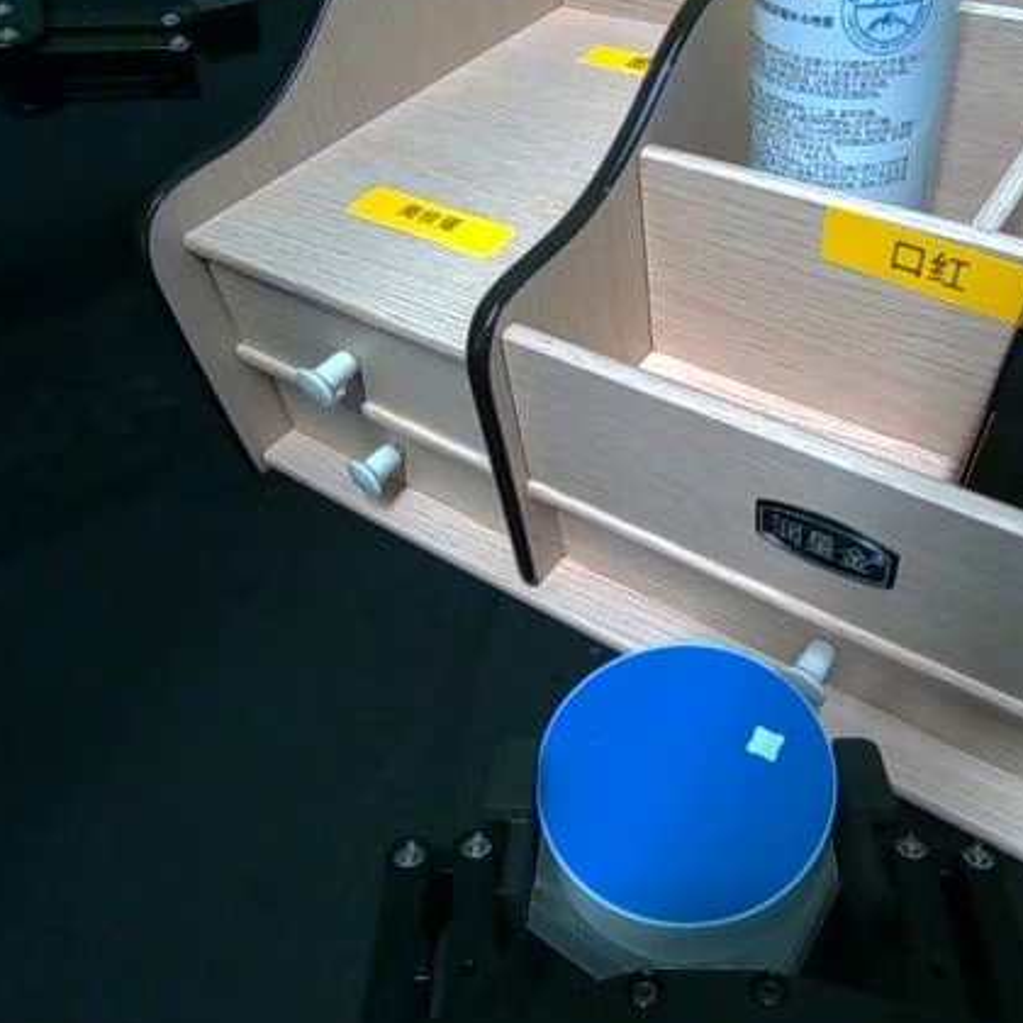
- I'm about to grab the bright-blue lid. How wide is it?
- Best guess: 4.6 cm.
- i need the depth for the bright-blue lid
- It's roughly 15.1 cm from the lens.
